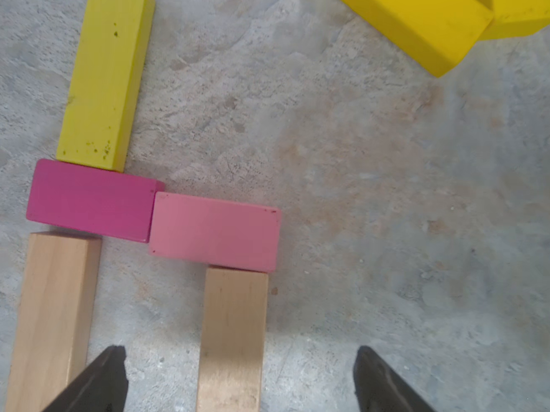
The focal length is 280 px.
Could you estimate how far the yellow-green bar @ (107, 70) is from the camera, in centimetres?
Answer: Along the camera's viewing axis, the yellow-green bar @ (107, 70) is 14.1 cm out.
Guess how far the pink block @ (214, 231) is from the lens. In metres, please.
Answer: From the lens, the pink block @ (214, 231) is about 0.135 m away.
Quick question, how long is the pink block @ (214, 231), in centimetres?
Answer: The estimate for the length of the pink block @ (214, 231) is 6.1 cm.
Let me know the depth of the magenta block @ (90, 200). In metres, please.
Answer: In this image, the depth of the magenta block @ (90, 200) is roughly 0.138 m.
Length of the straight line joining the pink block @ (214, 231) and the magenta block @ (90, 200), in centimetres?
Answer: The magenta block @ (90, 200) lies at a distance from the pink block @ (214, 231) of about 6.2 cm.
